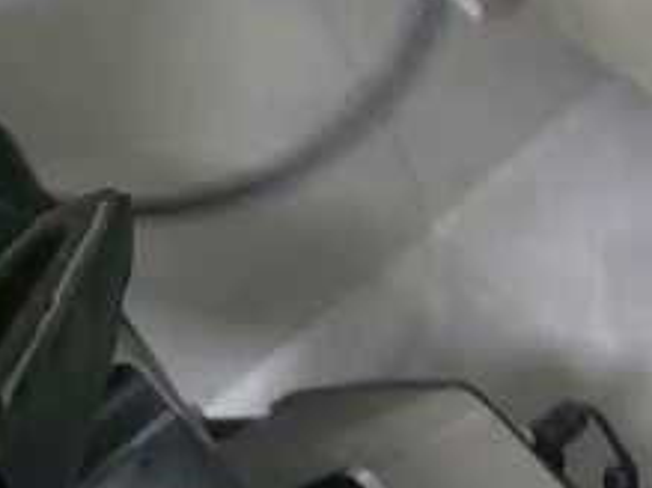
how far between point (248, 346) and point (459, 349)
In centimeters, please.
24.1 centimeters

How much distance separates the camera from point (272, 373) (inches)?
43.9 inches

